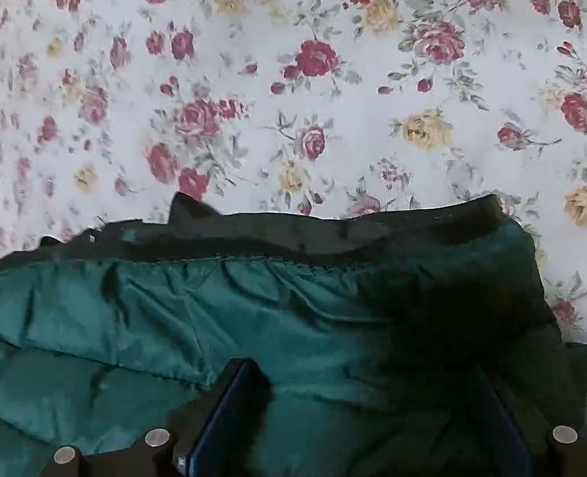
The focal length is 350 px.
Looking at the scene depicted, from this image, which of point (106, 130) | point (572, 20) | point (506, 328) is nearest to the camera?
point (506, 328)

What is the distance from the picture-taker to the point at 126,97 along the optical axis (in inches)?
8.92

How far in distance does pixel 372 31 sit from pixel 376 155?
0.262ft

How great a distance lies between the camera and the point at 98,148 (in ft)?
0.80

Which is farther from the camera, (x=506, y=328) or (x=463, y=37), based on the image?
(x=463, y=37)

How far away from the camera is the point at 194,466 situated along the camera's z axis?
0.07m

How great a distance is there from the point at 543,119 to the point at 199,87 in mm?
205

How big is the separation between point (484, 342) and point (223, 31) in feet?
0.73

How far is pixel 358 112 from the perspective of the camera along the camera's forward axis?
184 millimetres

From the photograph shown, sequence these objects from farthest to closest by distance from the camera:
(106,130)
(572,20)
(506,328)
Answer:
1. (106,130)
2. (572,20)
3. (506,328)

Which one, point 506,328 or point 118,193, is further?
point 118,193

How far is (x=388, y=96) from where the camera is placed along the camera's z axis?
0.18 meters

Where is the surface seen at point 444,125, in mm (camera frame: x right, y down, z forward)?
(77, -62, 167)

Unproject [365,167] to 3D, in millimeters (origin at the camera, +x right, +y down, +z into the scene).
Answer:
(37, -38, 181)

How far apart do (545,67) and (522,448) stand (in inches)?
7.89

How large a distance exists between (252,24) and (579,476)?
0.830 feet

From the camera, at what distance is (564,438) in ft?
0.18

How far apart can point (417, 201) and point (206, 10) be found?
18.4cm

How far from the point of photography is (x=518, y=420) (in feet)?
0.22

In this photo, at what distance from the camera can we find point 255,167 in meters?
0.20

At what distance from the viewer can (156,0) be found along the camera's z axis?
20.2cm

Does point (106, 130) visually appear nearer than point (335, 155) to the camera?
No

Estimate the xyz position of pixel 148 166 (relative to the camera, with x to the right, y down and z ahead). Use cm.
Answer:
(-10.1, -5.0, 22.6)
